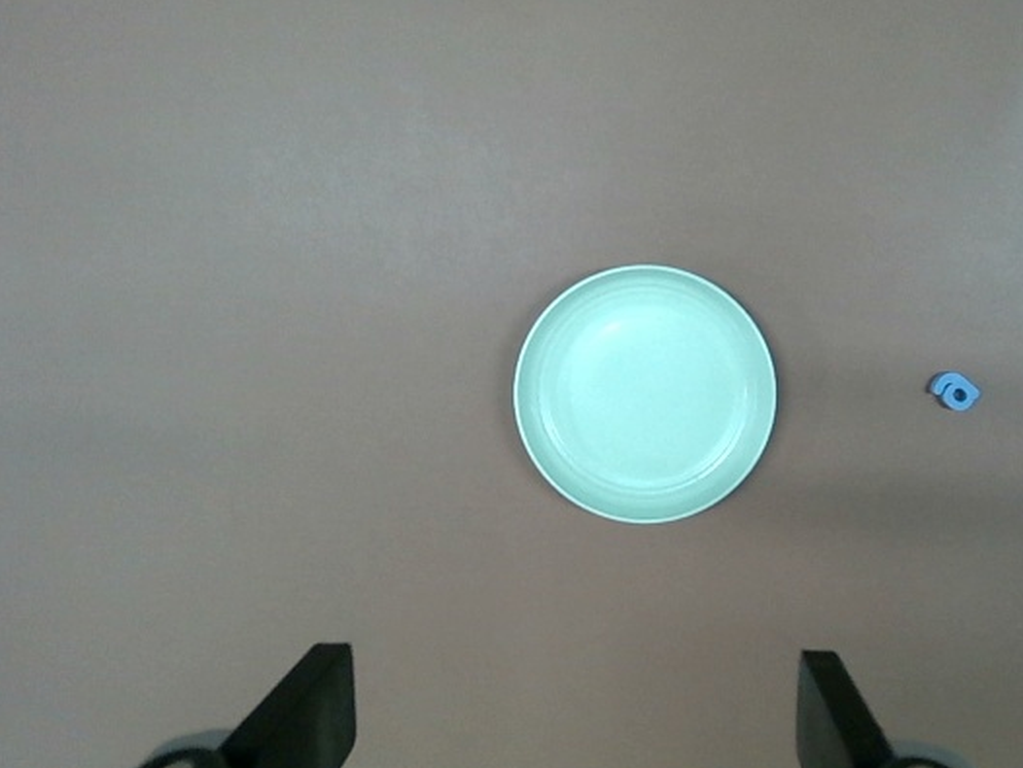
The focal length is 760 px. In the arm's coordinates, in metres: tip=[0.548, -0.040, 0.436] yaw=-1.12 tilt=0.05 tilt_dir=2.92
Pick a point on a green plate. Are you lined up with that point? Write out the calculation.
Green plate: at (644, 395)
Going straight down, the gripper lands at: (632, 407)
Gap right in the image ≈ 0.010 m
Gap up in the image ≈ 0.010 m
Image right, in the arm's axes = (cos(yaw), sin(yaw)) = (cos(-1.12), sin(-1.12)) = (0.436, -0.900)
Image up, in the arm's axes = (-sin(yaw), cos(yaw)) = (0.900, 0.436)
Move = gap right × image right + gap up × image up = 0.010 × (0.436, -0.900) + 0.010 × (0.900, 0.436) = (0.013, -0.005) m
New position = tip + move = (0.548, -0.040) + (0.013, -0.005) = (0.561, -0.045) m
Distance to move = √(0.013² + (-0.005)²) = 0.014 m
Lined up (within 0.02 m)? 0.014 < 0.02, so yes
